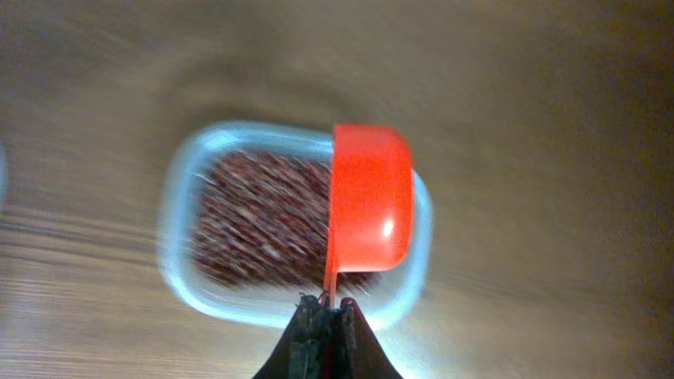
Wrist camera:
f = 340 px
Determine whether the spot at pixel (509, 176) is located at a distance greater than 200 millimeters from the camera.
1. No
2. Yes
2. Yes

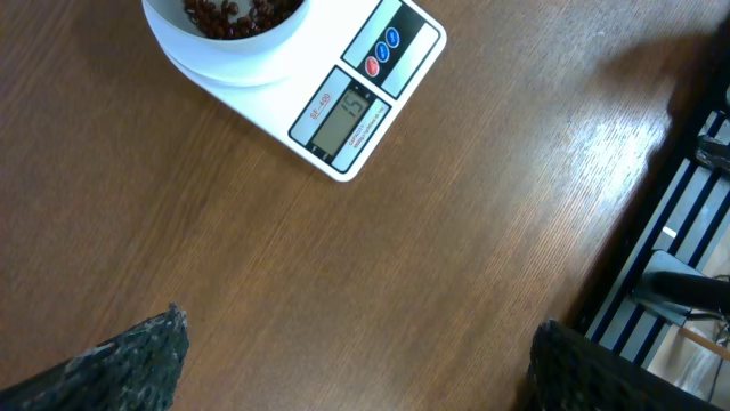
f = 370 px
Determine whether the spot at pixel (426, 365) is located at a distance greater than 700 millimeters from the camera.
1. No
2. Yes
1. No

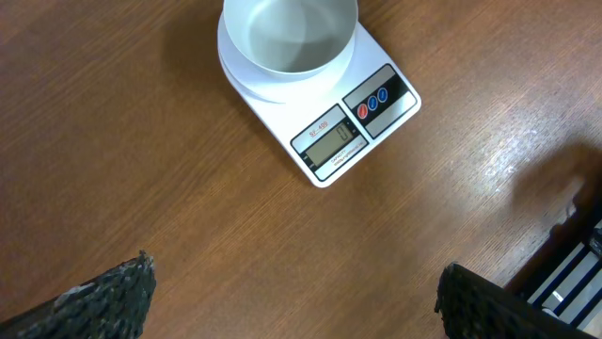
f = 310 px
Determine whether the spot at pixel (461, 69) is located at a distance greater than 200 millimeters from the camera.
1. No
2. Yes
2. Yes

